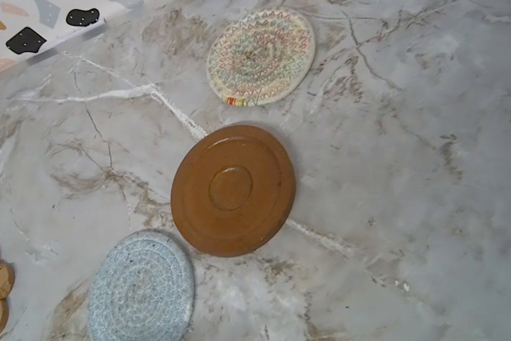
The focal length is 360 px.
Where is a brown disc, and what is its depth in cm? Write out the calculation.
Pixel: (233, 191)
Endpoints: (185, 239), (280, 144)
Apparent size = √((280 - 185)² + (239 - 144)²) = 134 px
Actual size ≈ 10.8 cm
Depth = focal length × actual size / apparent size = 360 × 10.8 / 134 = 29.0 cm
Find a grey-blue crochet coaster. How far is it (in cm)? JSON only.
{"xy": [143, 285], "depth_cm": 30.7}
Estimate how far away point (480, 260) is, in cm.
22.6
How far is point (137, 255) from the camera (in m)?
0.319
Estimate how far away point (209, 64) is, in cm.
36.5
